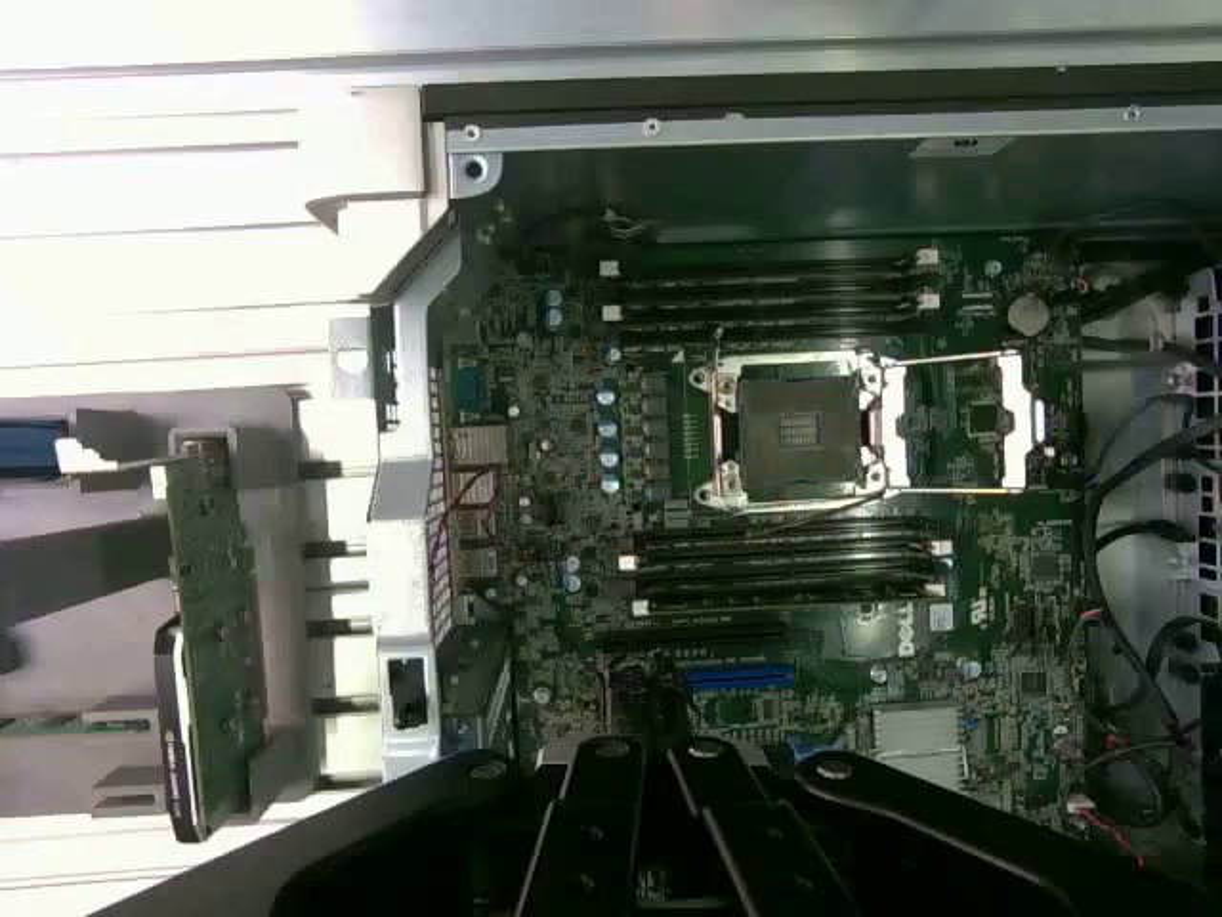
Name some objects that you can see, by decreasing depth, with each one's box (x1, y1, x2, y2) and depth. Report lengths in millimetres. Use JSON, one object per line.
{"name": "black cable", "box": [1096, 520, 1195, 552], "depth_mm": 379}
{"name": "black cable", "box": [1083, 336, 1222, 378], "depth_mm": 378}
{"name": "black cable", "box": [1146, 615, 1222, 676], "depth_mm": 370}
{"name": "blue plastic part", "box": [787, 734, 846, 764], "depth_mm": 366}
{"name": "blue plastic part", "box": [685, 663, 796, 692], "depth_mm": 365}
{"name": "black memory slot", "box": [596, 617, 789, 653], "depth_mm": 363}
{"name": "black memory slot", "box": [649, 581, 928, 619], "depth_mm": 363}
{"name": "green computer motherboard", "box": [441, 237, 1086, 827], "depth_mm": 360}
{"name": "black memory slot", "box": [621, 260, 905, 290], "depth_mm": 352}
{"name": "black cable", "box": [1083, 416, 1222, 736], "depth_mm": 326}

